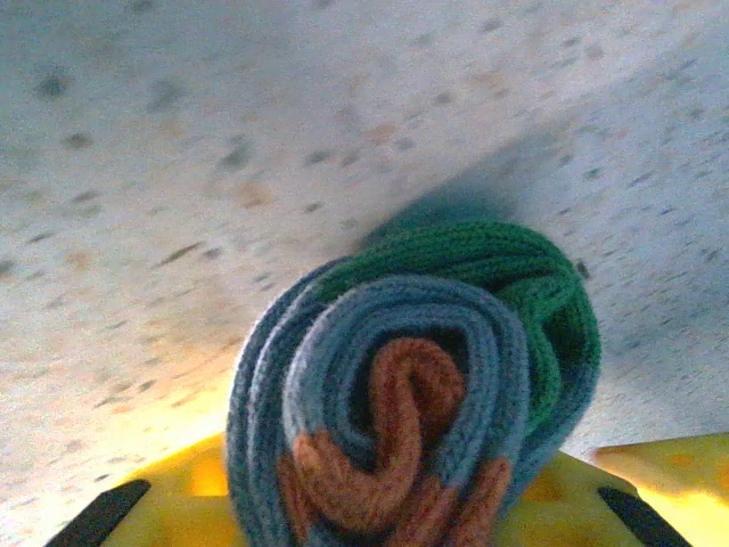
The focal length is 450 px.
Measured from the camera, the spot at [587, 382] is 7.1 centimetres away.
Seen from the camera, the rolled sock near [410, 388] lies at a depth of 6.0 centimetres.
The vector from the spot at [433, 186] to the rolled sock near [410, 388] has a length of 3.1 centimetres.
